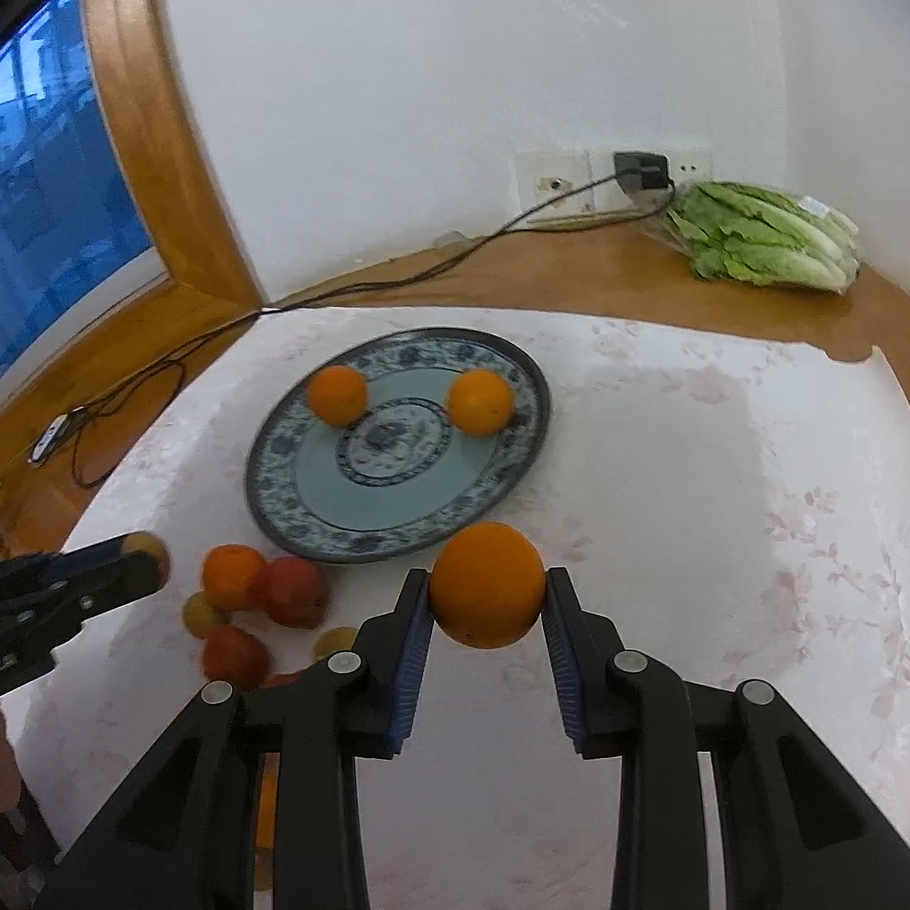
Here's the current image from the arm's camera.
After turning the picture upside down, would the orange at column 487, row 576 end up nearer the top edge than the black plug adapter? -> Yes
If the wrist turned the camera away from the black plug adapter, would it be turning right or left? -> Left
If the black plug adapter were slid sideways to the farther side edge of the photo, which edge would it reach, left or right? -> Left
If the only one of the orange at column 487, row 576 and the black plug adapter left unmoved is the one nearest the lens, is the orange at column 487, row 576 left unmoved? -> Yes
